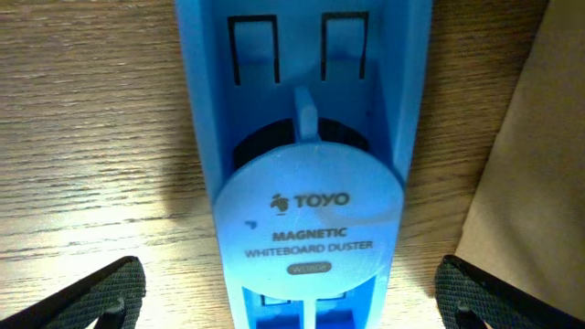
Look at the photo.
### Find the left/right offset of the magnetic whiteboard duster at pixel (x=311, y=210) relative to the tips of the gripper.
6mm right

### In the wrist-mounted camera's frame, is an up or a down shift needed to point at the magnetic whiteboard duster?
up

